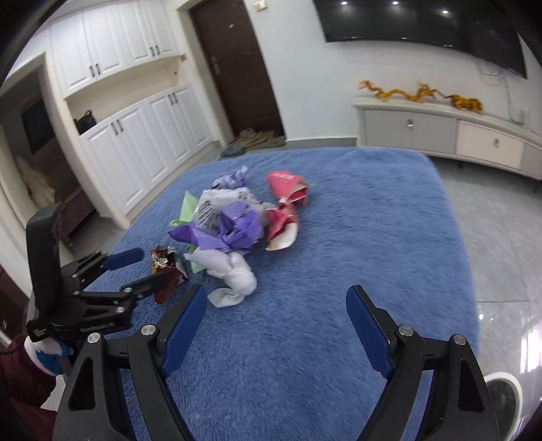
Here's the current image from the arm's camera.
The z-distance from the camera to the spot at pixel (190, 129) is 79 inches.
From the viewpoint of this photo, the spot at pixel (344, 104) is 48 inches away.
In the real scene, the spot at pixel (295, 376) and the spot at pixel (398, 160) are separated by 13 inches, point to point.
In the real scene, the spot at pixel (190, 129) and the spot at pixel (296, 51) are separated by 58 inches, point to point.
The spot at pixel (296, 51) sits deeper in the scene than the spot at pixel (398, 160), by 29 inches.
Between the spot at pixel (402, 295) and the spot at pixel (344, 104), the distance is 57 inches.
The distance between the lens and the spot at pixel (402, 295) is 6 inches.
